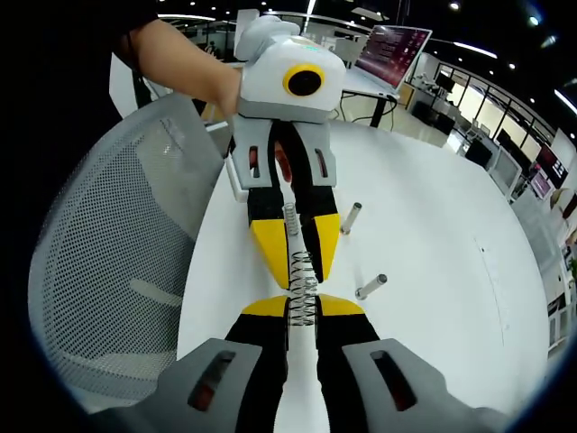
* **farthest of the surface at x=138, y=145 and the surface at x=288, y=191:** the surface at x=288, y=191
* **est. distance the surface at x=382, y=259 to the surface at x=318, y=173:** 184 mm
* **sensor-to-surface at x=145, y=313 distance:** 149 mm
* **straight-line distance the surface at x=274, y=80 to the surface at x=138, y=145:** 201 mm
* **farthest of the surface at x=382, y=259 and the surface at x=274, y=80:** the surface at x=382, y=259
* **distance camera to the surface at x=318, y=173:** 141 mm
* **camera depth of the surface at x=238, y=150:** 125 mm
